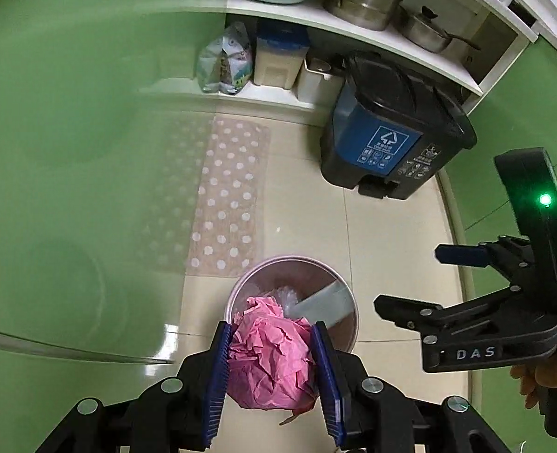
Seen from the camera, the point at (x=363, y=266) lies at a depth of 82.5 cm.
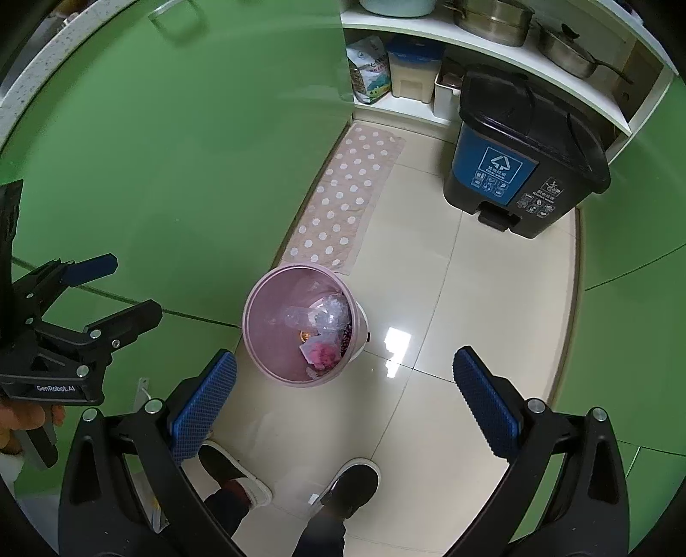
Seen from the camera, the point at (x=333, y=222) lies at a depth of 78.9 cm.
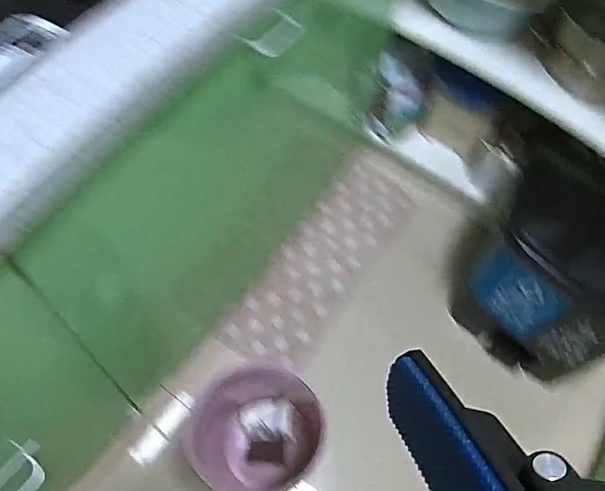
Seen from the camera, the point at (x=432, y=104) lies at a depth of 117.5 cm.
